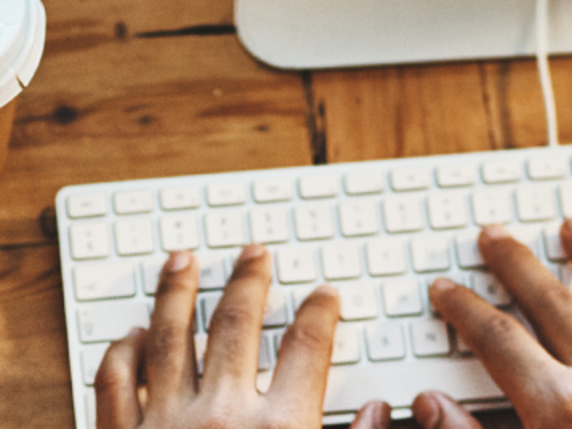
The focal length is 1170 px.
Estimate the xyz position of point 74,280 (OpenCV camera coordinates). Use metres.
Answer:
(-0.10, 0.03, 0.58)

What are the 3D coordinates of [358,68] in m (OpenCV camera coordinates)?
(0.04, -0.08, 0.65)

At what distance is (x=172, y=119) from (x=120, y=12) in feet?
0.24

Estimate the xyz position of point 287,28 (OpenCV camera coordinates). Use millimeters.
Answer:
(1, -104, 649)

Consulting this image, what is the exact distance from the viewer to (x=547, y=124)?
65cm

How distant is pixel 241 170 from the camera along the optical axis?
63 cm

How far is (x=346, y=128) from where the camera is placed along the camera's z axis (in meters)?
0.64

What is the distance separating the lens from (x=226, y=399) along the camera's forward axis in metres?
0.56

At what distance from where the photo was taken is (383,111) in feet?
2.12

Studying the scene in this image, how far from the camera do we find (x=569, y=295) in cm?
59

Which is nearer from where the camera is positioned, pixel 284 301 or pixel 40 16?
pixel 40 16

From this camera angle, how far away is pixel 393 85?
0.65 m

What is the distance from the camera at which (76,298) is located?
22.9 inches

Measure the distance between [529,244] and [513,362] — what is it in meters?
0.07

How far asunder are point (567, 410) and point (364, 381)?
3.9 inches

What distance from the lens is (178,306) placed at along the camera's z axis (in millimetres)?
570

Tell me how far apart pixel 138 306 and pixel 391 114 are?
0.18 metres

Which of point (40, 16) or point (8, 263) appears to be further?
point (8, 263)

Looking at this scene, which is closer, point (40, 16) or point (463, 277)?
point (40, 16)

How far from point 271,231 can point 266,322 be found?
0.05 metres
